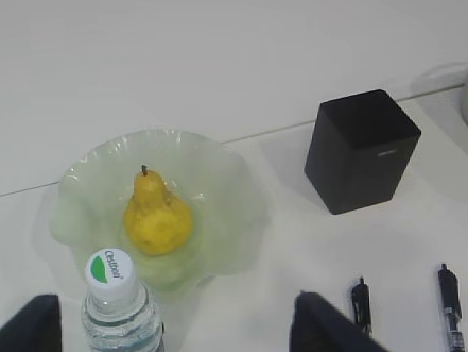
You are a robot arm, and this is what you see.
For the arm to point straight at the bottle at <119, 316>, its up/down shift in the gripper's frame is 13.1 cm down.
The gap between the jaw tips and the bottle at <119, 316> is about 24.0 cm.
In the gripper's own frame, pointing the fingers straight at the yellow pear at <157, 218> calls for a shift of 1.3 cm left and 13.3 cm down.
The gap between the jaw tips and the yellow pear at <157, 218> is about 38.9 cm.
